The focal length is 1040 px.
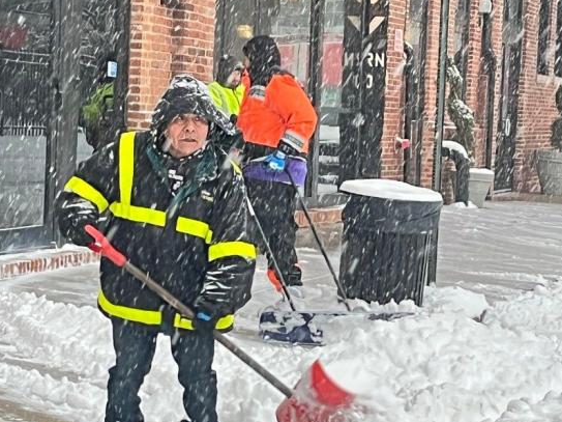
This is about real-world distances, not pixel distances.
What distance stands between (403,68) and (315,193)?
2.78 meters

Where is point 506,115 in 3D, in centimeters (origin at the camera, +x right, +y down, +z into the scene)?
(445, -188, 2049)

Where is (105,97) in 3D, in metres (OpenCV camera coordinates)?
(-1.71, -1.10, 10.05)

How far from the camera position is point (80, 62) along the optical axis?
943cm

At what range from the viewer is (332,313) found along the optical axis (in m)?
6.98

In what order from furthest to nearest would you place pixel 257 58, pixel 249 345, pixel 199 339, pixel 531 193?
pixel 531 193
pixel 257 58
pixel 249 345
pixel 199 339

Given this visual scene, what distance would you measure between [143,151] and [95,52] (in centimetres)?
609

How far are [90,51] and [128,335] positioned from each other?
621cm

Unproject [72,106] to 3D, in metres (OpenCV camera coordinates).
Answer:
(-1.88, -0.95, 9.34)

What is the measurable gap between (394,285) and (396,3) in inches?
288

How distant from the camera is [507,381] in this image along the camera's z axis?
5.34 metres

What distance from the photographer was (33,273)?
337 inches

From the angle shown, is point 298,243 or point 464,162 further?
point 464,162

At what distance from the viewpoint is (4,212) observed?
899 cm

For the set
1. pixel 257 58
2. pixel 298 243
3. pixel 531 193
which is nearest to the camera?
pixel 257 58

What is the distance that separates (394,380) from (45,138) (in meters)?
5.15

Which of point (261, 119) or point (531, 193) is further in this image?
point (531, 193)

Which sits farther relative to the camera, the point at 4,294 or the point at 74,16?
the point at 74,16

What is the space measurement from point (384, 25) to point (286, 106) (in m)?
6.52

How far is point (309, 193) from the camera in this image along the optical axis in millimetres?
12782

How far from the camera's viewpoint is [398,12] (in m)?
14.2

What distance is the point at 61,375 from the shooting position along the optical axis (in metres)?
5.81

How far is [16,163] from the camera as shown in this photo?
29.7 ft
